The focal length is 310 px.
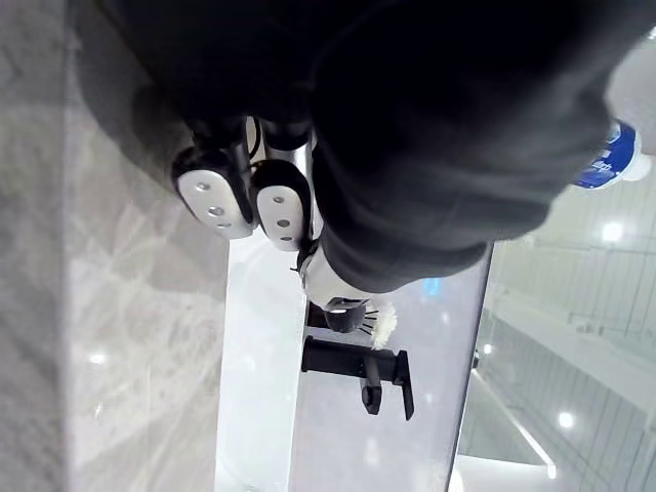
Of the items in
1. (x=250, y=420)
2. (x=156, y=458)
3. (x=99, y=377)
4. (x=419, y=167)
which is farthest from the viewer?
(x=250, y=420)

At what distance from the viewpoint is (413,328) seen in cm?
54.3

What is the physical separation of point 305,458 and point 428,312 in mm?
361

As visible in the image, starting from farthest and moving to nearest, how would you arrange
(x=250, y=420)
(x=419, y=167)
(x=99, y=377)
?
(x=250, y=420)
(x=99, y=377)
(x=419, y=167)

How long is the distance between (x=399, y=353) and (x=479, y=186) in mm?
498

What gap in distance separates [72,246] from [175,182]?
33 mm

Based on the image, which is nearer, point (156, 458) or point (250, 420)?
point (156, 458)

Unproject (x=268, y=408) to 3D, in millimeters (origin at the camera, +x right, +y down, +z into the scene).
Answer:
(-101, 218, 440)

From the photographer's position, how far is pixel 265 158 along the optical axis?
102 millimetres

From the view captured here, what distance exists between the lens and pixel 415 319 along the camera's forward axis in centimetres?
54.1

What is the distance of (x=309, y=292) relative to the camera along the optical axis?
0.398 feet

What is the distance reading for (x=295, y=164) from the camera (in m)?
0.098

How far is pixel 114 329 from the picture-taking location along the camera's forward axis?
0.083 m

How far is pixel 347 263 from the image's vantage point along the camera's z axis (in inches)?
3.40

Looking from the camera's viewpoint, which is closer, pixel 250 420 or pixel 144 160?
pixel 144 160

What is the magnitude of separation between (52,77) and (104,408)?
79mm

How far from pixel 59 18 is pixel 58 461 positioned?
0.097m

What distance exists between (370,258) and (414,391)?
21.78 inches

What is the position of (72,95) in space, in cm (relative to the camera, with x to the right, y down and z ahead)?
(-5.6, -3.4, 6.4)

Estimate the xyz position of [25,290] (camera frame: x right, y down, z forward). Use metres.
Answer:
(-0.067, 0.007, 0.064)

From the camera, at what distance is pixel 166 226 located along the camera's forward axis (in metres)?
0.099

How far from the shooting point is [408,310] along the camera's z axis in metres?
0.539
